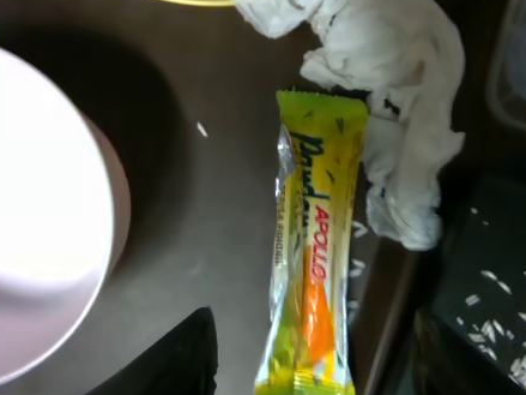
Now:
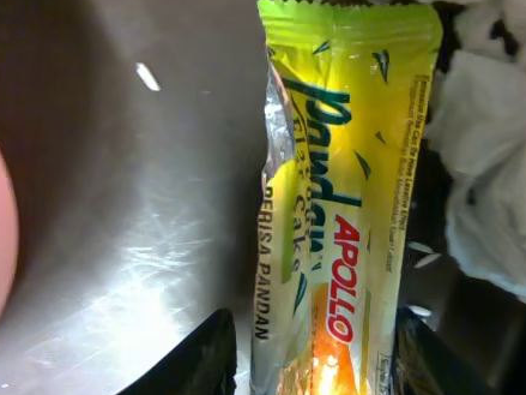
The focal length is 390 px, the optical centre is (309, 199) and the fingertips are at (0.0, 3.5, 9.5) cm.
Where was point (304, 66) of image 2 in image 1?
[298, 124]
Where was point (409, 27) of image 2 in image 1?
[353, 107]
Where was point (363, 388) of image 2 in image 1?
[332, 305]
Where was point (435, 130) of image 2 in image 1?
[364, 156]
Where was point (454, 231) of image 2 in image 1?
[371, 211]
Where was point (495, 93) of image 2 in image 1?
[386, 137]
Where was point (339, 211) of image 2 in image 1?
[317, 203]
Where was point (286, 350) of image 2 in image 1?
[289, 274]
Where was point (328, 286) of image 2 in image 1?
[311, 247]
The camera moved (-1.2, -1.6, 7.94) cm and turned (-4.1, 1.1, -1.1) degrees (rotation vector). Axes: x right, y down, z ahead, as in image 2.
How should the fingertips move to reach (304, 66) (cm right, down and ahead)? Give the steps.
Match in image 1: (298, 124)
Lens distortion: small
Corrected for the turn = (298, 124) rotated by (4.1, -1.1, 1.1) degrees = (292, 94)
Shift in y = 94 - 66 = 28 px
Pixels from centre = 94 - 199 = -105 px
Depth = (focal length × move down - pixels from centre × move ahead) / shift = (390 × (-1.6) - (-105) × 7.94) / 28 = (-624 - (-833.7)) / 28 = 209.7 / 28 = 7.5 cm
Right of the camera = (x - centre x) × depth / focal length = (304 - 309) × 7.5 / 390 = -0.1 cm
Down from the camera = (y - centre y) × depth / focal length = (66 - 199) × 7.5 / 390 = -2.6 cm
From the fingertips = (right, down, depth) - fingertips = (-0.1, -2.6, 7.5) - (0.0, 3.5, 9.5) = (-0.1, -6.1, -2.0) cm
If I closed now, would that point be between the fingertips? no
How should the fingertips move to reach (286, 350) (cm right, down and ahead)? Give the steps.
Match in image 1: (289, 274)
Lens distortion: small
Corrected for the turn = (289, 274) rotated by (4.1, -1.1, 1.1) degrees = (281, 245)
Shift in y = 245 - 350 = -105 px
Pixels from centre = 245 - 199 = 46 px
Depth = (focal length × move down - pixels from centre × move ahead) / shift = (390 × (-1.6) - 46 × 7.94) / (-105) = (-624 - 365.24) / (-105) = -989.24 / (-105) = 9.4 cm
Right of the camera = (x - centre x) × depth / focal length = (286 - 309) × 9.4 / 390 = -0.6 cm
Down from the camera = (y - centre y) × depth / focal length = (350 - 199) × 9.4 / 390 = 3.6 cm
From the fingertips = (right, down, depth) - fingertips = (-0.6, 3.6, 9.4) - (0.0, 3.5, 9.5) = (-0.6, 0.1, -0.1) cm
If I closed now, would that point be between the fingertips? yes
